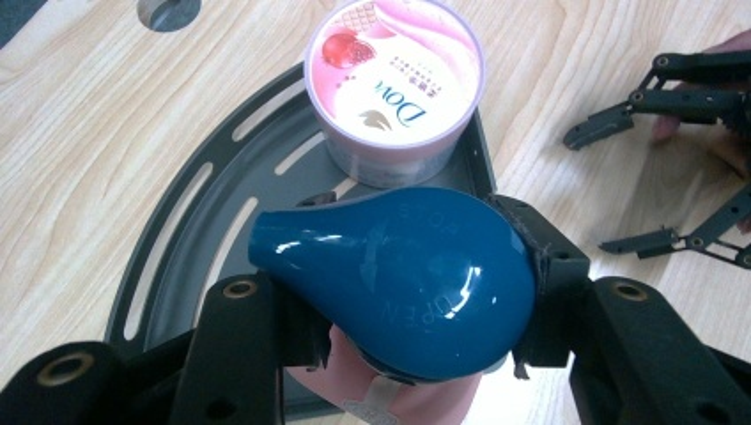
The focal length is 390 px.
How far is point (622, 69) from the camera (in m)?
0.286
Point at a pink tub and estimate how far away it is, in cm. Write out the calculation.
Position in the image: (395, 80)
Opposite edges: (309, 93), (480, 93)
Size in pixels = 480 - 309 = 171 px
Real size ≈ 9.0 cm
Distance = focal length * real size / size in pixels = 390 * 9.0 / 171 = 20.5 cm
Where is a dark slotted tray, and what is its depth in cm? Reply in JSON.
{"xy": [190, 239], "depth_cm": 25.0}
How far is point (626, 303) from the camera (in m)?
0.068
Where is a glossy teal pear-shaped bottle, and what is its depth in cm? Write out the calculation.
Position in the image: (402, 273)
Opposite edges: (310, 303), (530, 265)
Size in pixels = sqrt((530 - 310)^2 + (303 - 265)^2) = 223 px
Real size ≈ 4.6 cm
Distance = focal length * real size / size in pixels = 390 * 4.6 / 223 = 8.0 cm
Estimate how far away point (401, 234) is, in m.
0.076
